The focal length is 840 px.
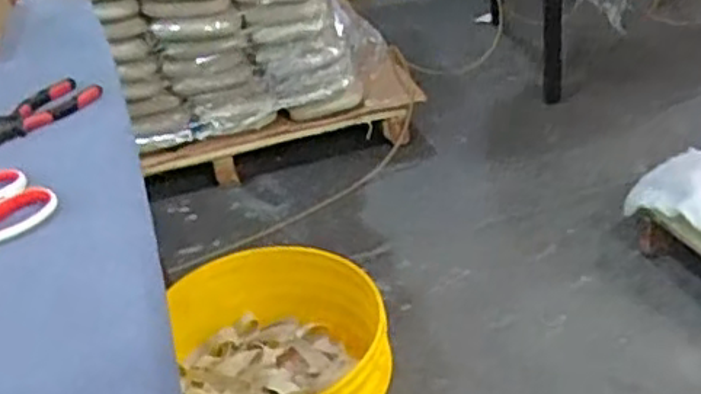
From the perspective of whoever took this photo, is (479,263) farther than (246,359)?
Yes

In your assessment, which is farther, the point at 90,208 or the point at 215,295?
the point at 215,295

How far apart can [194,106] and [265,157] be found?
230 mm

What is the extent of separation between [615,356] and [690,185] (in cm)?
38.1

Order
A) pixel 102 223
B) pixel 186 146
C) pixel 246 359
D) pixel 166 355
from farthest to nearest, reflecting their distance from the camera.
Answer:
pixel 186 146 → pixel 246 359 → pixel 102 223 → pixel 166 355

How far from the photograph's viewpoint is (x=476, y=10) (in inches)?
110.94

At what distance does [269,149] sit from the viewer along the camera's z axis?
2.202 m

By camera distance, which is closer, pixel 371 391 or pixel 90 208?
pixel 90 208

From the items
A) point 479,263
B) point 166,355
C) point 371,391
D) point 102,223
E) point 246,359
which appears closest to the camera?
point 166,355

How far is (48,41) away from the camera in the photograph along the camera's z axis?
1075 millimetres

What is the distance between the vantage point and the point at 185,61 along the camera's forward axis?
208.6cm

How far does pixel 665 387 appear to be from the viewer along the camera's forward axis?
4.631 feet

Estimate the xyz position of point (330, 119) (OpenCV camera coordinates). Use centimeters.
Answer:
(-5.2, -20.3, 219.5)

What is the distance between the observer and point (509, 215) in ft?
6.140

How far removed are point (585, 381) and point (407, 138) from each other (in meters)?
0.916

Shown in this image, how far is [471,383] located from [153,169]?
42.77 inches

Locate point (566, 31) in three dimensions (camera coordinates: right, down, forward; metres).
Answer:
(0.620, -0.476, 2.372)

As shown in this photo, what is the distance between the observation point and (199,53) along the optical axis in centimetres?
208.1

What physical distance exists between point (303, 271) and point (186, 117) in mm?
1003

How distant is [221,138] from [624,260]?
3.450 ft

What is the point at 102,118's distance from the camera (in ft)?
2.833

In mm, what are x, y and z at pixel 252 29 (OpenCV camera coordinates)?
(-244, -416, 2064)

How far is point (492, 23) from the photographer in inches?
113.39
